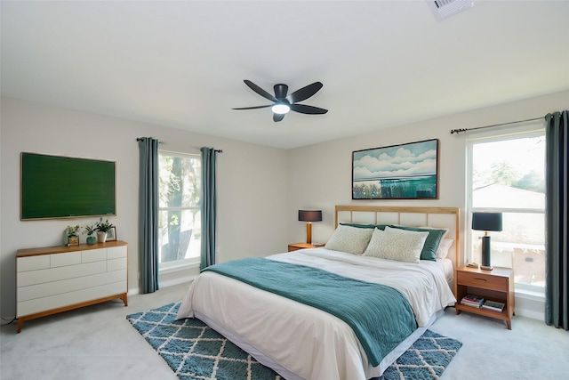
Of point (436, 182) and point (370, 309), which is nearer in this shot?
point (370, 309)

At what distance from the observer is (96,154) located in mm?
3676

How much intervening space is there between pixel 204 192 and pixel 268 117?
1745 mm

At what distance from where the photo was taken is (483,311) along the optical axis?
3.06 meters

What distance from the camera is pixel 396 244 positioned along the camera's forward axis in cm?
347

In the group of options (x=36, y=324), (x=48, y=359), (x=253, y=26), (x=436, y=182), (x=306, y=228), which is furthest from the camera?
(x=306, y=228)

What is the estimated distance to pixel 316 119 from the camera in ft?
12.8

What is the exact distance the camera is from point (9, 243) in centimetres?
307

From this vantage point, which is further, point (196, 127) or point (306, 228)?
point (306, 228)

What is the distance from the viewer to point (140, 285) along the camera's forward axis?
4012 mm

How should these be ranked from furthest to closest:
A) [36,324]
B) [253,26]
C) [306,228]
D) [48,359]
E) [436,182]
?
[306,228] > [436,182] > [36,324] > [48,359] > [253,26]

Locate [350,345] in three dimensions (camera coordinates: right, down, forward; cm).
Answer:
(43, 100, 175)

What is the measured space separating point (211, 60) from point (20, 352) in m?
3.08

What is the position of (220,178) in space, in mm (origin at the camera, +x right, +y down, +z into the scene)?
(-1180, -212, 4973)

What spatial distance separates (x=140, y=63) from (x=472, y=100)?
11.6 feet

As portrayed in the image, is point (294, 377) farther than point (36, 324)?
No

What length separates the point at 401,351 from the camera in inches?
91.7

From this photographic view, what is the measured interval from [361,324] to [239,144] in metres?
4.10

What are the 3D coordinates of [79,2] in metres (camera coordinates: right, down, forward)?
(-1.22, -1.12, 1.62)

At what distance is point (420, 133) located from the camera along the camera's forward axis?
4.01 metres

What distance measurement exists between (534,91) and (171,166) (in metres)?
4.85

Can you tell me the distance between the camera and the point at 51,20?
5.86ft

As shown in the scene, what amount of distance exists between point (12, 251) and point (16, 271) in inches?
19.3
